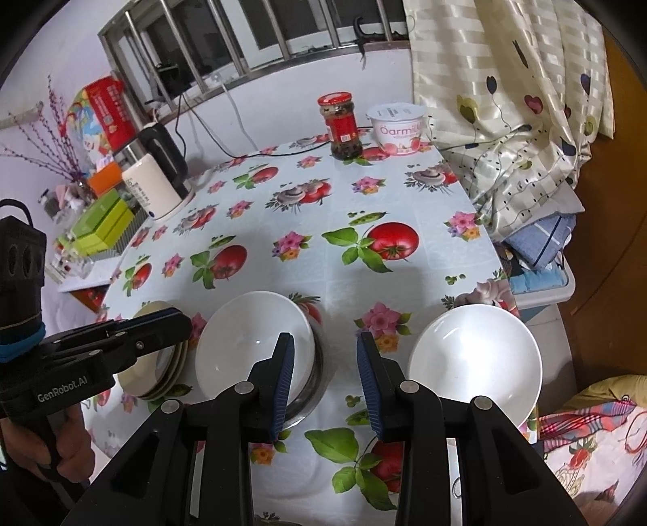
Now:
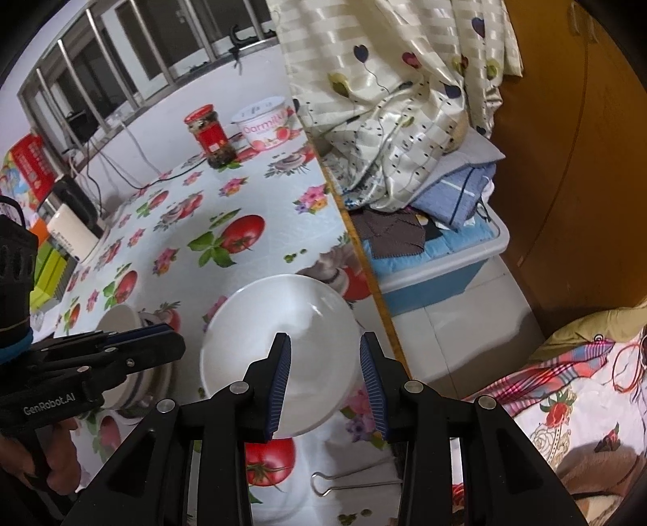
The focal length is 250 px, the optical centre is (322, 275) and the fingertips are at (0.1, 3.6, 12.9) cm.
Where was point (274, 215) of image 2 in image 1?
[426, 231]
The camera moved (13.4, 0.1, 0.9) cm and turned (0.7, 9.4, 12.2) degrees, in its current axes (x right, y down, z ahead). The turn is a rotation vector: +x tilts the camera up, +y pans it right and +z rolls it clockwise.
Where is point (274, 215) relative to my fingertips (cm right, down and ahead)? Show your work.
Match in image 1: (426, 231)
Lens distortion: too large to triangulate
Depth ≈ 31.2 cm
Right of the camera ≈ -6.2 cm
Down from the camera ≈ -7.7 cm
Offset = (right, down, depth) − fingertips = (-6.2, -7.7, 31.2) − (0.1, 3.6, 12.9) = (-6.3, -11.3, 18.3) cm
Between the fingers? no
